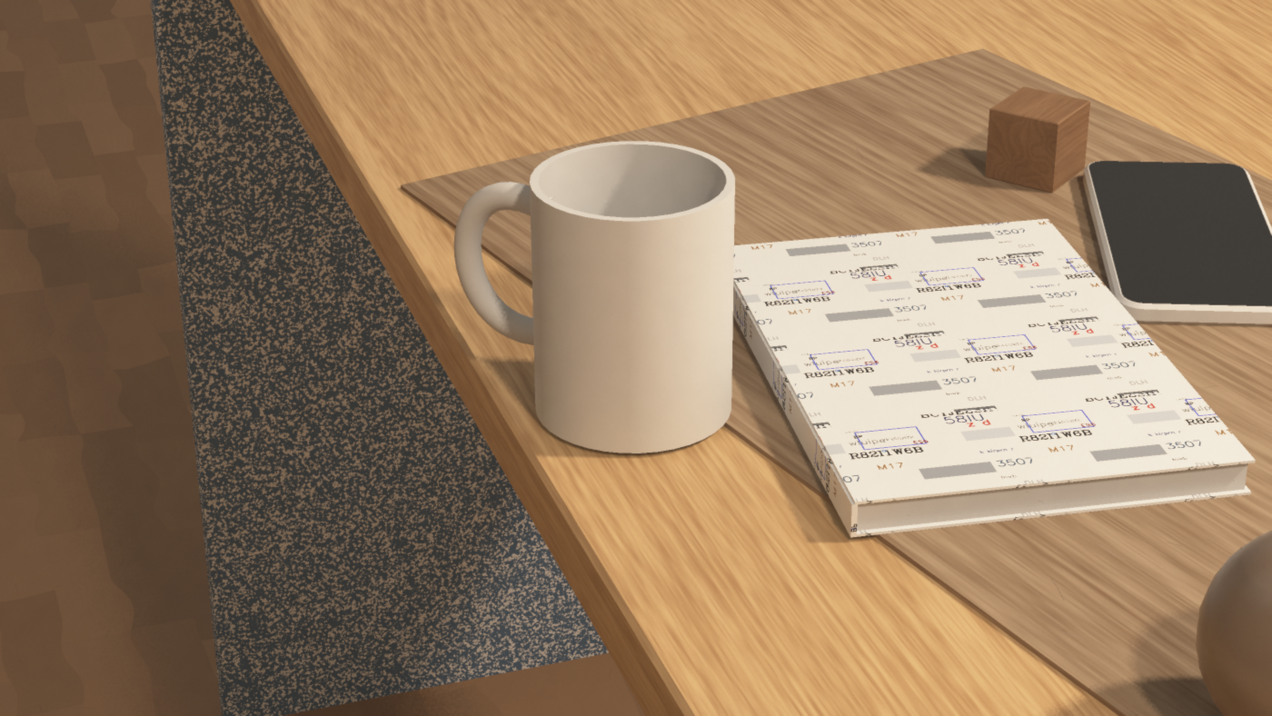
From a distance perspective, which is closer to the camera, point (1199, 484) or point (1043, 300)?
point (1199, 484)

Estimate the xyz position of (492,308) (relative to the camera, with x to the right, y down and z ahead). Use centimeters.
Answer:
(-5.2, -1.8, 88.7)

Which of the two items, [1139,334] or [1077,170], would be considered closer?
[1139,334]

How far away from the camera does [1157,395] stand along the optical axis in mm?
857

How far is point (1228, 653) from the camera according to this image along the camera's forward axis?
0.667 meters

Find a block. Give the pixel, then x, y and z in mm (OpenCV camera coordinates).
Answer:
(1037, 139), at (172, -94, 1045)

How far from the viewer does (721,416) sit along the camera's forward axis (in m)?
0.864

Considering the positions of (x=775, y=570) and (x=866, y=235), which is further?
(x=866, y=235)

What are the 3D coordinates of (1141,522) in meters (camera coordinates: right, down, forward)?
(0.168, 0.054, 0.806)

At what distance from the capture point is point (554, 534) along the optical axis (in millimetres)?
835

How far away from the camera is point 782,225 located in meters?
1.022

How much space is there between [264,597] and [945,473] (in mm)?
1134

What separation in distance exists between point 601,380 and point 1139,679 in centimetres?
21.6

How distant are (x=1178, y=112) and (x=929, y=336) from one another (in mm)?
303

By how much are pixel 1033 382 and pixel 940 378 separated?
33 mm

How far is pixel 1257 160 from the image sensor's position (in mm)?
1089

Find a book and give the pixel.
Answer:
[973,380]

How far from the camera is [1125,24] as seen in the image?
1253 millimetres

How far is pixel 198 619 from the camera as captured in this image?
2.040 meters
